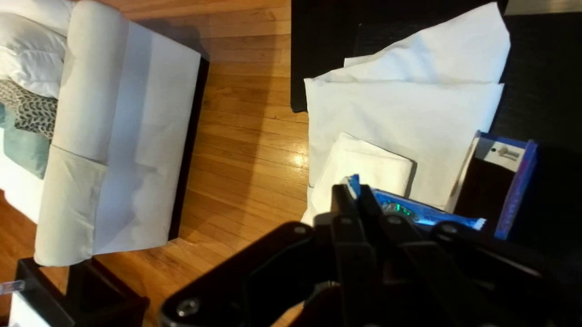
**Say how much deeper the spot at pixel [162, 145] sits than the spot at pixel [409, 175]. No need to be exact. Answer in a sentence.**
The spot at pixel [162, 145] sits 1.3 m further back.

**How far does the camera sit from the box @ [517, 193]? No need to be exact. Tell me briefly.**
Around 0.2 m.

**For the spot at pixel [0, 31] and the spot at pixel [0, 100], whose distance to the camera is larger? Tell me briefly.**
The spot at pixel [0, 100], by depth.

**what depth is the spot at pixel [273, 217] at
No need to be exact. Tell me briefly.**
1.5 m.

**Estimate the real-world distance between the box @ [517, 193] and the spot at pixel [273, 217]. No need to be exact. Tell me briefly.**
Just about 1.3 m.

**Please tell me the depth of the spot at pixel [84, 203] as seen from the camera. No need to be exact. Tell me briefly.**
Estimated at 1.3 m.

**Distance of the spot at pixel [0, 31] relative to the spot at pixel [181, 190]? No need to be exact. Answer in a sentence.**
I'd say 1.0 m.

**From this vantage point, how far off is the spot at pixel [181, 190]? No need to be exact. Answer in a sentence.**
It's roughly 1.8 m from the lens.

